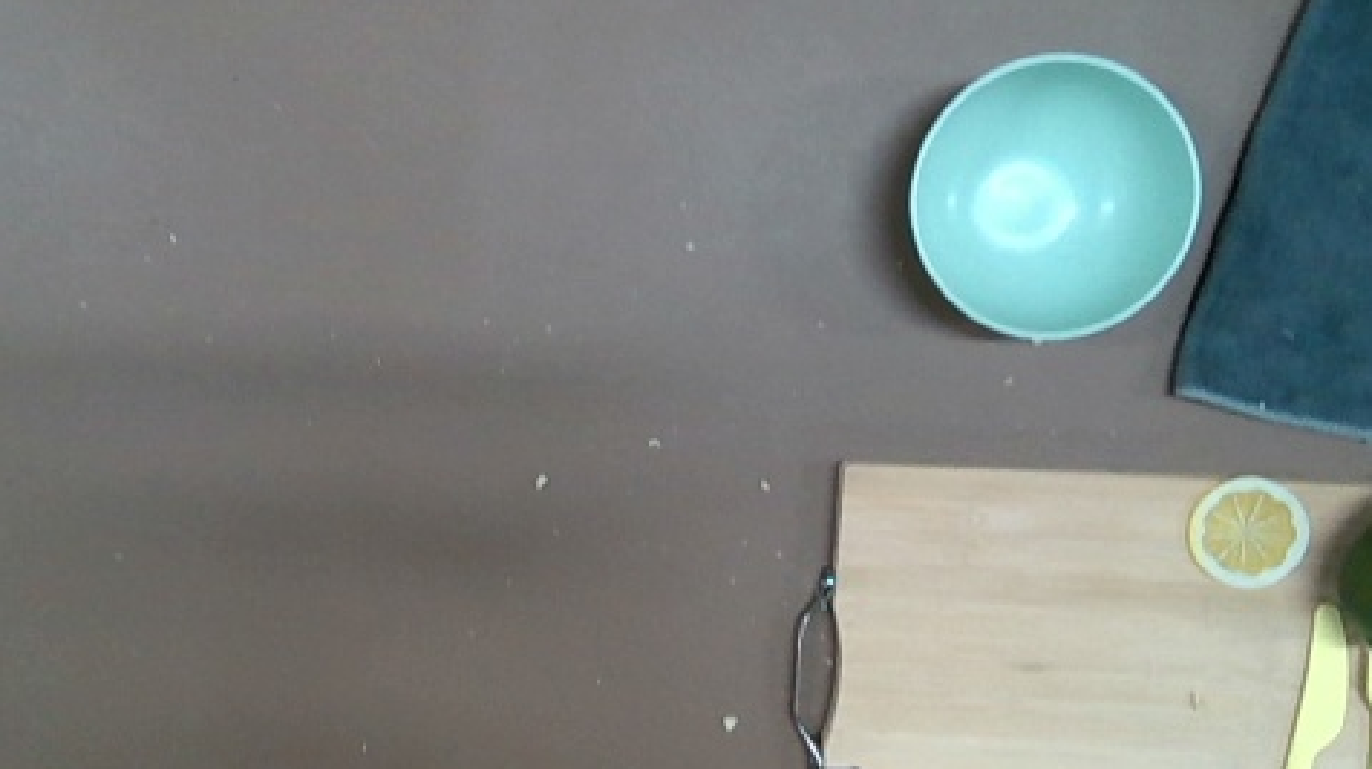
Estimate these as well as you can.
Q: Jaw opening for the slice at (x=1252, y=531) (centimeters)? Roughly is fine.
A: Around 6 centimeters, I'd say.
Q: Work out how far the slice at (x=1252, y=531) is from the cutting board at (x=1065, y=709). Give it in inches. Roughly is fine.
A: ~5 inches
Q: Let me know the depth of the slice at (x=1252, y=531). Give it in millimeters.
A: Somewhere near 572 millimeters.
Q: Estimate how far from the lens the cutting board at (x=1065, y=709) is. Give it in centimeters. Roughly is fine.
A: The camera is 59 centimeters from the cutting board at (x=1065, y=709).
